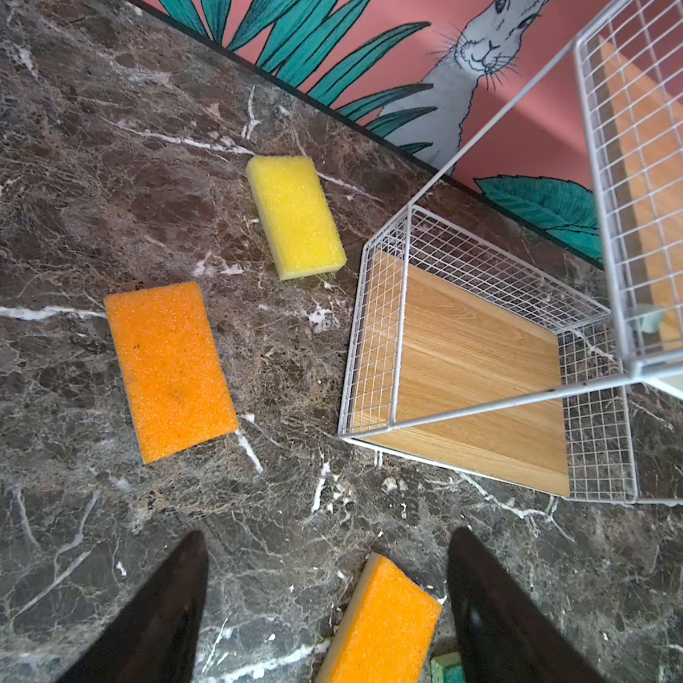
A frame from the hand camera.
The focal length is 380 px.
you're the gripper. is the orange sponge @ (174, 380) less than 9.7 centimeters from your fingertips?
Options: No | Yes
No
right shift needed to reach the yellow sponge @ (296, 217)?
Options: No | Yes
No
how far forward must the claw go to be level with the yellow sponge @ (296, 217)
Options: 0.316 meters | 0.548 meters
0.316 meters
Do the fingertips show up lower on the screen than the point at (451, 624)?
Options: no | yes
no
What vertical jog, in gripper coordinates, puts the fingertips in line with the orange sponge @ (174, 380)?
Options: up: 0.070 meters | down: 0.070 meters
down: 0.070 meters
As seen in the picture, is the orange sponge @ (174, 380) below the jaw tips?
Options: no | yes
no
